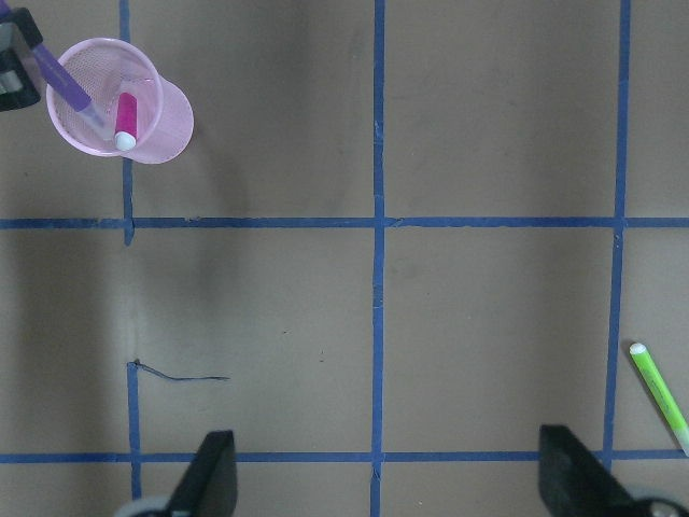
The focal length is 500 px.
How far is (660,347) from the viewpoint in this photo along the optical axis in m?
0.509

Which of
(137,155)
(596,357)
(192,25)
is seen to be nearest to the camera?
(137,155)

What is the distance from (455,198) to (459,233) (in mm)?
34

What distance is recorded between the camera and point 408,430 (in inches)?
20.23

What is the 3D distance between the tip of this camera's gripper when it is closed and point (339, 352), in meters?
0.349

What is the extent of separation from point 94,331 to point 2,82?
0.286 meters

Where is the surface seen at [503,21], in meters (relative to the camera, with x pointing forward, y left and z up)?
(0.481, -0.150, 0.229)

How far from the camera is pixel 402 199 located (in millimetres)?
494

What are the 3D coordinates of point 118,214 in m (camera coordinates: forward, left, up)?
(0.493, 0.224, 0.043)

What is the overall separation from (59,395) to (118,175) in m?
0.233

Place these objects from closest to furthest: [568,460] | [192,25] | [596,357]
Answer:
[568,460] < [192,25] < [596,357]

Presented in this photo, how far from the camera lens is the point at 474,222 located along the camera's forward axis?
0.497 m

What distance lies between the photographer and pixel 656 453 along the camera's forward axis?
0.518m

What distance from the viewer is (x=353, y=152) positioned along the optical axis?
0.490 metres

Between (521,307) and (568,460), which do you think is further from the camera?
(521,307)

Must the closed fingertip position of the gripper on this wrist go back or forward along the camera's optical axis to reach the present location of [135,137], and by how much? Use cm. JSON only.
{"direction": "forward", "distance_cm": 23.9}

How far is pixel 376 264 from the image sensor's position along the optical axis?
0.499 meters

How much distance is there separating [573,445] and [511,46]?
446mm

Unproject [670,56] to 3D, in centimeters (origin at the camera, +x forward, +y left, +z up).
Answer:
(48.5, -31.5, 19.7)

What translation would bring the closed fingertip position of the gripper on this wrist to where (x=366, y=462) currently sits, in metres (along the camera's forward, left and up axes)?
(0.356, -0.009, -0.153)

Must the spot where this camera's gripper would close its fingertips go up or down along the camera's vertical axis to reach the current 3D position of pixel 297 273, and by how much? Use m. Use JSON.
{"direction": "up", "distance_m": 0.043}

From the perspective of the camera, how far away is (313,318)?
19.81 inches

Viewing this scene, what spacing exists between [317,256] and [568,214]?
0.254m

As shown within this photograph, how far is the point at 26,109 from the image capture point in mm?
485

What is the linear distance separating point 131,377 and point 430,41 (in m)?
0.445

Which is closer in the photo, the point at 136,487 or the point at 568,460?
the point at 568,460

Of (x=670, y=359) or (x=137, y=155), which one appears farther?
(x=670, y=359)
